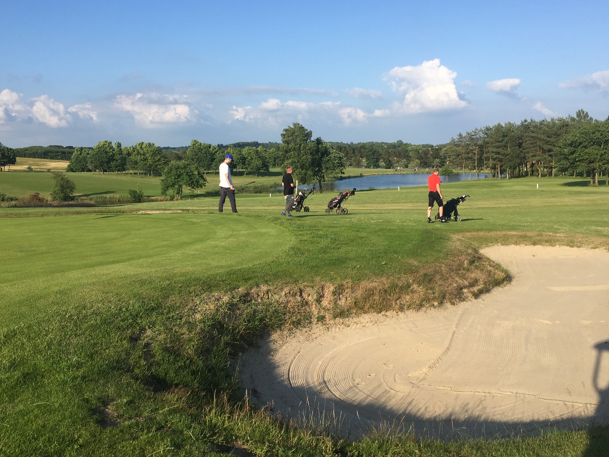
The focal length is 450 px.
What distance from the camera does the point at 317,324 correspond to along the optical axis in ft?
31.7

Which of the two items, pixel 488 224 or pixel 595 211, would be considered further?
pixel 595 211

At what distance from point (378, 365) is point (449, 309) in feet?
12.1

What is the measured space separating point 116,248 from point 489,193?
57993 millimetres

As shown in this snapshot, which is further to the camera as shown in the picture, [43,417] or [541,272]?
[541,272]

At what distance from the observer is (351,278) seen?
10869 millimetres

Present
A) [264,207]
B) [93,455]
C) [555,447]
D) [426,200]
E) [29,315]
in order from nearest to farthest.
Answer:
[93,455], [555,447], [29,315], [264,207], [426,200]

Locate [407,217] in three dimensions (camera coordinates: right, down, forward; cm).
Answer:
(616, -68, 2696)

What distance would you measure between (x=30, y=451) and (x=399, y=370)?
610cm

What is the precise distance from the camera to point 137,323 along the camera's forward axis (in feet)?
24.1

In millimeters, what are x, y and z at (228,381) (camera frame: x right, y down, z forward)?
(-1177, 2376, 6935)

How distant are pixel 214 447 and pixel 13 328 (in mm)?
3910

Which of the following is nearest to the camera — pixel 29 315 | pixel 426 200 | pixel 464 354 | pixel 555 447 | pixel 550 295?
pixel 555 447

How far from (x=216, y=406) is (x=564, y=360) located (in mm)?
7048

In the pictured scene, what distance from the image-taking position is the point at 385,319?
10305mm

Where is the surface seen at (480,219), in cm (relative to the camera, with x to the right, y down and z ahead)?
(962, -47, 2460)

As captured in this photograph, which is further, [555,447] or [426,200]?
[426,200]

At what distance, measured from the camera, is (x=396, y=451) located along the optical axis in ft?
16.8

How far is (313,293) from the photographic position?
10.1 metres

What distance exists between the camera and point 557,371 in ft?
27.9

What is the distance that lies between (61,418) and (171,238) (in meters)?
10.1

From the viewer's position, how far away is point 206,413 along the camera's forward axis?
5361 millimetres

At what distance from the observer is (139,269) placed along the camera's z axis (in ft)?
32.1
